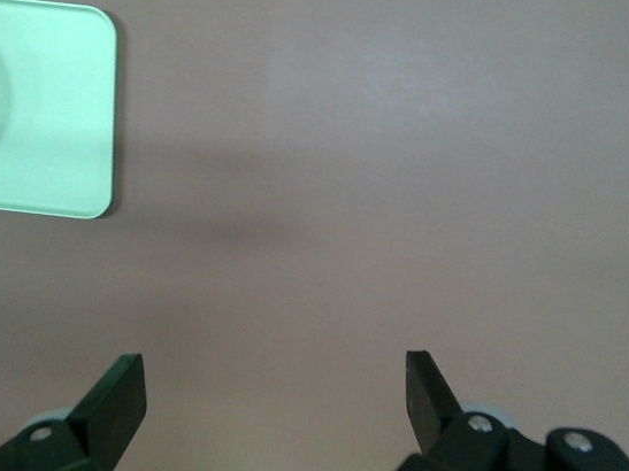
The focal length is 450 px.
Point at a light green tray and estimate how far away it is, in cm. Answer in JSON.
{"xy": [38, 155], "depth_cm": 57.3}
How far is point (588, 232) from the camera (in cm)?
57.9
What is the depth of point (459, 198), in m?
0.57
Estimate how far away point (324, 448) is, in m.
0.65
